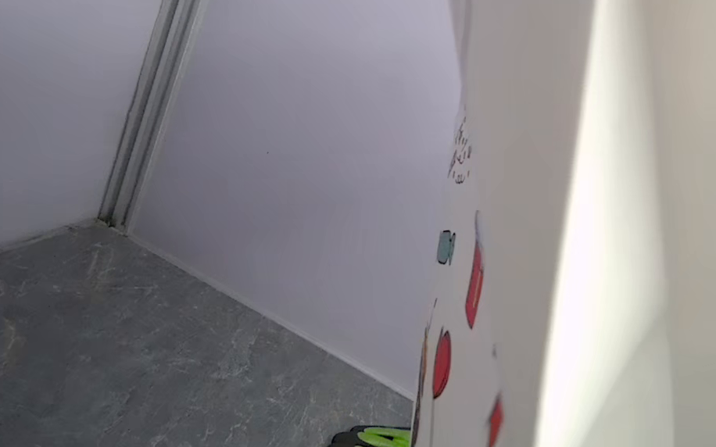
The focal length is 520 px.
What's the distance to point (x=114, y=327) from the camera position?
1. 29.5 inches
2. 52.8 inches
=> 1.
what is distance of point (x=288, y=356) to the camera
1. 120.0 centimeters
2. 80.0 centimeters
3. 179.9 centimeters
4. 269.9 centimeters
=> 2.
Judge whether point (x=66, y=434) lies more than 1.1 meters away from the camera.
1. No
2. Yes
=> 1.
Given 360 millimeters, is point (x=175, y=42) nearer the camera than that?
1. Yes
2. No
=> 2.
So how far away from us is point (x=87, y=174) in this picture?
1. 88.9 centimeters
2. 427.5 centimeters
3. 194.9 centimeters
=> 1.
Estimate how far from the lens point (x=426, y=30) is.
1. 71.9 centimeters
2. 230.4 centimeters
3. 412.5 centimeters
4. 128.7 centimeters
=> 1.
